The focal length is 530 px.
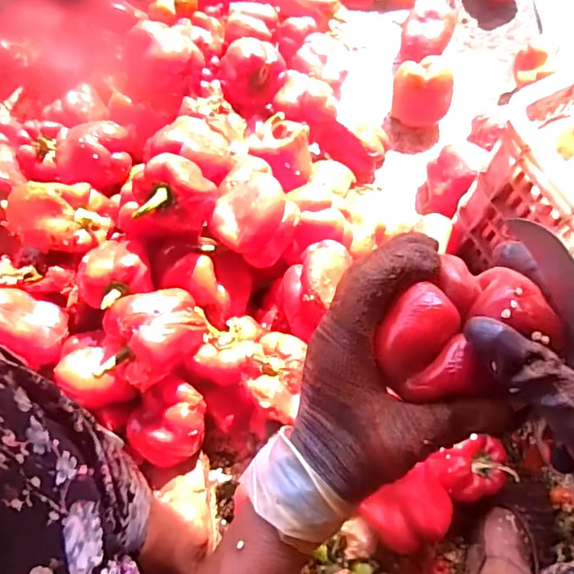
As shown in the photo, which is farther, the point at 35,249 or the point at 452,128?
the point at 452,128

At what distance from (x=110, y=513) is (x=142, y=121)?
1.772 feet

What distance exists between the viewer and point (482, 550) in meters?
0.594

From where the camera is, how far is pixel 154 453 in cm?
61.4

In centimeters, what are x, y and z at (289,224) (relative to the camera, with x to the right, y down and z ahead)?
(0.3, -7.4, 62.7)

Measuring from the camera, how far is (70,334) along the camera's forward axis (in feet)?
2.163

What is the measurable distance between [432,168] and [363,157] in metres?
0.111

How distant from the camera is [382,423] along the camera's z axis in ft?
0.843

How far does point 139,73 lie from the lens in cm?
70.0

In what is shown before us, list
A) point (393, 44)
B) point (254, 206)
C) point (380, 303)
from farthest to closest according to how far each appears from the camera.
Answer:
point (393, 44) > point (254, 206) > point (380, 303)

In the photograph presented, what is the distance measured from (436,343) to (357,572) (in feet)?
1.503

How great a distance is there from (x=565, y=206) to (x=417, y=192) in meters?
0.336

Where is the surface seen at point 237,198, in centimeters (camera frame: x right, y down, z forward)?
(-5.9, -10.5, 62.1)

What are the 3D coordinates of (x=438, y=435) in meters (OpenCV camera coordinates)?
(0.073, 0.071, 0.254)

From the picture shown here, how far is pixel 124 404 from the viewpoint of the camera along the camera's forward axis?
0.660 m

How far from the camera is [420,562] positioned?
2.050 ft

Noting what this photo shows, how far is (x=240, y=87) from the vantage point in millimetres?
801

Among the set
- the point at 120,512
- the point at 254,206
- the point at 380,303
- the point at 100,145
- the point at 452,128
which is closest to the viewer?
the point at 380,303

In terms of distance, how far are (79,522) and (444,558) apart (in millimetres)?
485

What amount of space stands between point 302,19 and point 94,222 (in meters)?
0.550

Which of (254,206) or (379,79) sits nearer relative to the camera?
(254,206)

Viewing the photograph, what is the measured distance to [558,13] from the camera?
1.028 metres
